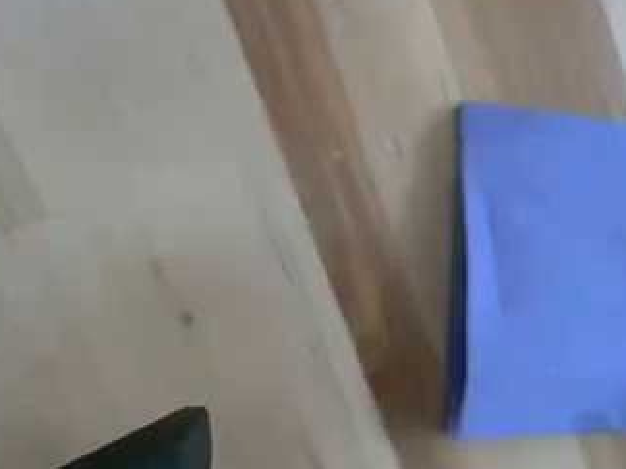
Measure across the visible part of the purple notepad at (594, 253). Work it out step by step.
Real size ≈ 7.4 cm
Edges: (594, 118), (594, 431)
Size in pixels = 431 - 118 = 313 px
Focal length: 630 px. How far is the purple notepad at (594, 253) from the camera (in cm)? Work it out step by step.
Distance from the camera = focal length × real size / size in pixels = 630 × 7.4 / 313 = 14.9 cm
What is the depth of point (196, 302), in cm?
12.7
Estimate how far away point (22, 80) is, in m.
0.117
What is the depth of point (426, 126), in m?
0.139
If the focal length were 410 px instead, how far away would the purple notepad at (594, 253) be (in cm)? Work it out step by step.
Distance from the camera = focal length × real size / size in pixels = 410 × 7.4 / 313 = 9.7 cm
